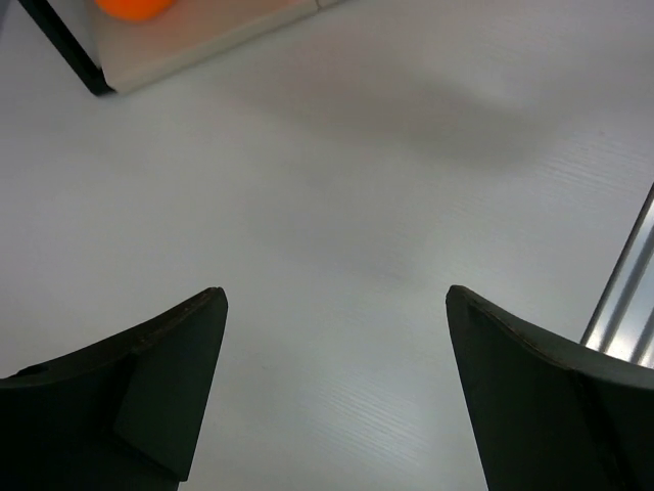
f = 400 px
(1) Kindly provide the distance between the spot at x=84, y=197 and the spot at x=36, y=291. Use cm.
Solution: approx 12.4 centimetres
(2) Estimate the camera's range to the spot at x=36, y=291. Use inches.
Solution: It's 17.9 inches away.
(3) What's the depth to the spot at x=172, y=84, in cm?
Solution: 42.2 centimetres, roughly.
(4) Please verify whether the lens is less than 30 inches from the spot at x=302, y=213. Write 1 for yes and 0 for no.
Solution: 1
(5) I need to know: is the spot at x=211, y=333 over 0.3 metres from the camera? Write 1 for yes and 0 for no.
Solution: 0
